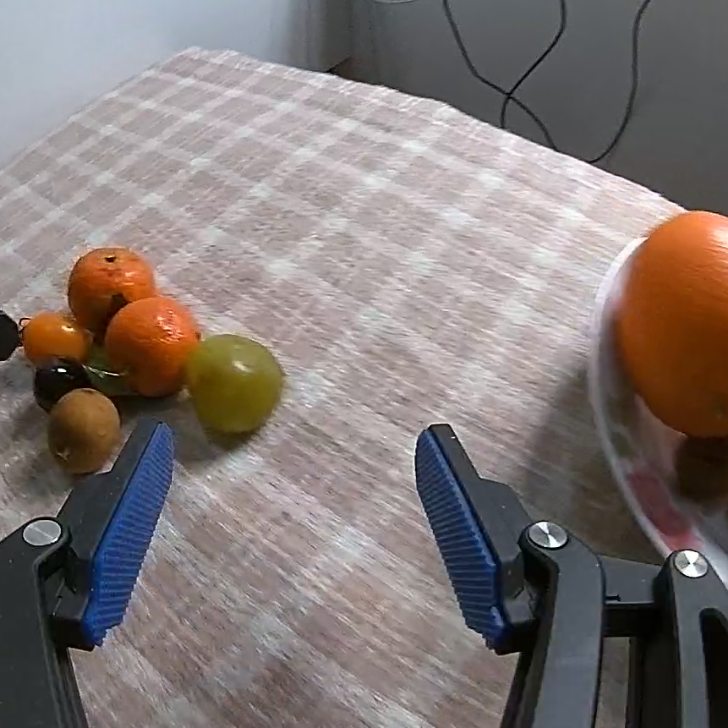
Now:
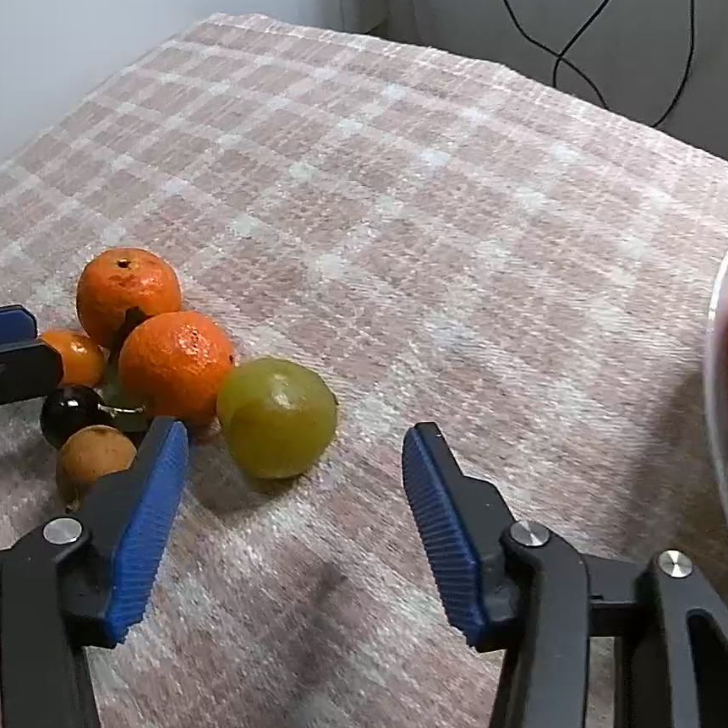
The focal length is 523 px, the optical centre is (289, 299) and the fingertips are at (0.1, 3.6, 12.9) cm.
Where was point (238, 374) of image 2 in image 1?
[204, 347]
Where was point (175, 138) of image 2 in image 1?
[153, 158]
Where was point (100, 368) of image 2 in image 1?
[86, 345]
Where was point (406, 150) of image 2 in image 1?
[352, 175]
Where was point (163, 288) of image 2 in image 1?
[143, 280]
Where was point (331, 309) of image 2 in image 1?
[281, 302]
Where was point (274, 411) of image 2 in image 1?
[233, 374]
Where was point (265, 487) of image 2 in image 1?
[223, 440]
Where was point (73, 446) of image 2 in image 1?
[62, 405]
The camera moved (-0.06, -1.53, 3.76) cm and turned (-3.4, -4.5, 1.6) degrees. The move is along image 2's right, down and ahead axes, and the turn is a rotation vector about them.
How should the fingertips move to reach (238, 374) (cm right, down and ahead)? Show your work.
In image 1: (204, 347)
Lens distortion: small
Without the rotation = (204, 347) rotated by (3.4, 4.5, -1.6) degrees = (247, 317)
Shift in y = 317 - 374 = -57 px
Pixels from centre = 317 - 299 = 18 px
Depth = (focal length × move down - pixels from centre × move ahead) / shift = (523 × (-1.53) - 18 × 3.76) / (-57) = (-800.19 - 67.68) / (-57) = -867.87 / (-57) = 15.2 cm
Right of the camera = (x - centre x) × depth / focal length = (238 - 289) × 15.2 / 523 = -1.5 cm
Down from the camera = (y - centre y) × depth / focal length = (374 - 299) × 15.2 / 523 = 2.2 cm
Offset = (right, down, depth) - fingertips = (-1.5, 2.2, 15.2) - (0.1, 3.6, 12.9) = (-1.6, -1.4, 2.3) cm
Between the fingers? no
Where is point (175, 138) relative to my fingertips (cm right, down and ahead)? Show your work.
In image 1: (153, 158)
Lens distortion: too large to triangulate
Depth by eye ≈ 27.5 cm
Right of the camera ≈ -6.3 cm
Down from the camera ≈ -8.9 cm
Offset = (right, down, depth) - fingertips = (-6.3, -8.9, 27.5) - (0.1, 3.6, 12.9) = (-6.4, -12.5, 14.6) cm
Between the fingers? no
